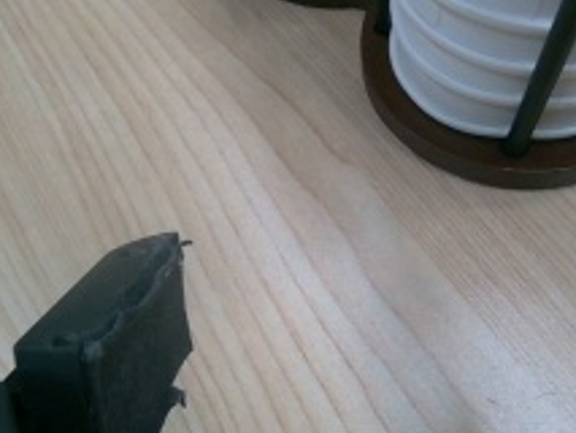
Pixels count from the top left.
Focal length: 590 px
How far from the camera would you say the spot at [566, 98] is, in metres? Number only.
0.156
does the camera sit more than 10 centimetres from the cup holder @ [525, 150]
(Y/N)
Y
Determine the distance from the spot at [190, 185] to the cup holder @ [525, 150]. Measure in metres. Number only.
0.108
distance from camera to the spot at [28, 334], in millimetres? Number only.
70
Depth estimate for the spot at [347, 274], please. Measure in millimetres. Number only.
177
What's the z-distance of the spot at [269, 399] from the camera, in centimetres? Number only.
16.3
